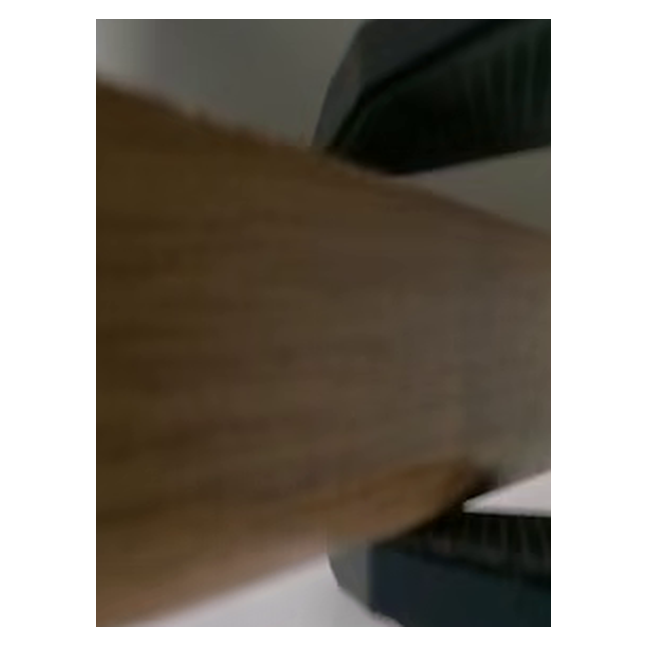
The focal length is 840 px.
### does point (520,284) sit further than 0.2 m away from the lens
no

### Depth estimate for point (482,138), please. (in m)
0.082 m

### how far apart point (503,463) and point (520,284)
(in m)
0.018 m

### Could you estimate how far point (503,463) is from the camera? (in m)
0.082 m

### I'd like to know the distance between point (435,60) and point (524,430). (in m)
0.037 m

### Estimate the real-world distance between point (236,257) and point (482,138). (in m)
0.036 m

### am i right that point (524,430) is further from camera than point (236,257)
yes

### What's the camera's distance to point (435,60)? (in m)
0.070 m

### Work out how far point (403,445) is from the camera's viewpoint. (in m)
0.066 m

